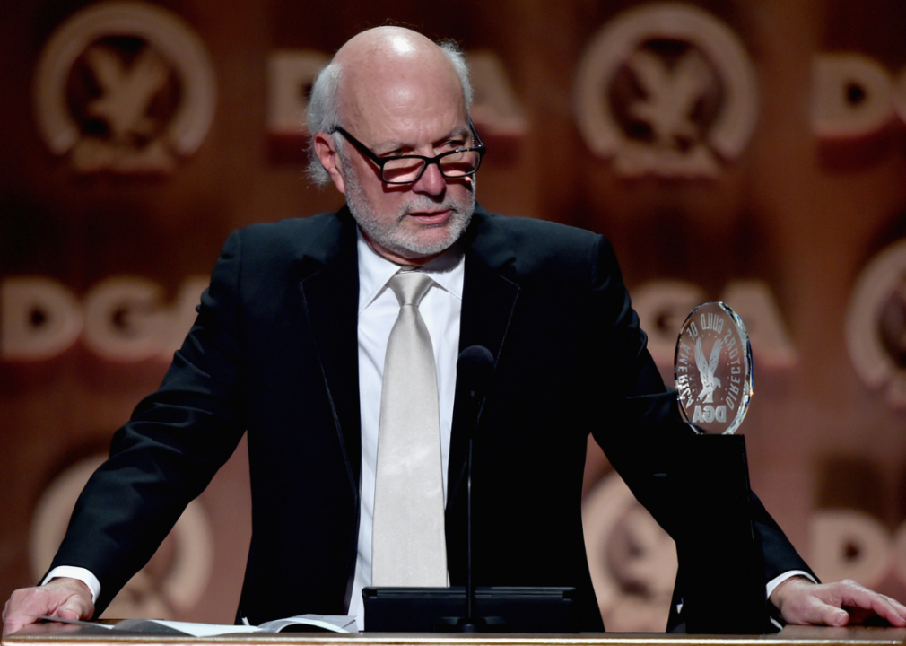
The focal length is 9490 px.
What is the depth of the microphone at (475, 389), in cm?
1074.3
